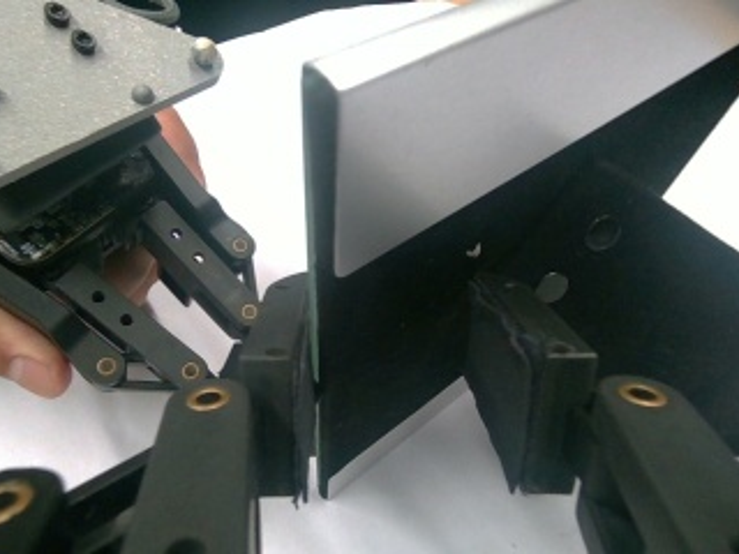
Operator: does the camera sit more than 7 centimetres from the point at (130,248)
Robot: Yes.
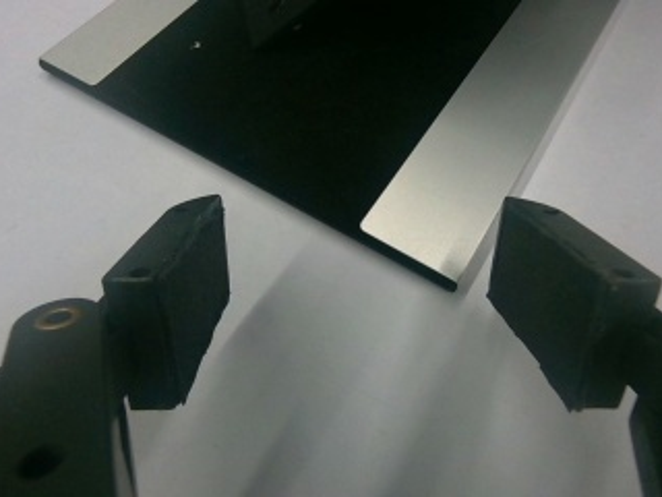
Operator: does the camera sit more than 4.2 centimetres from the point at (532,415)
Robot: Yes.
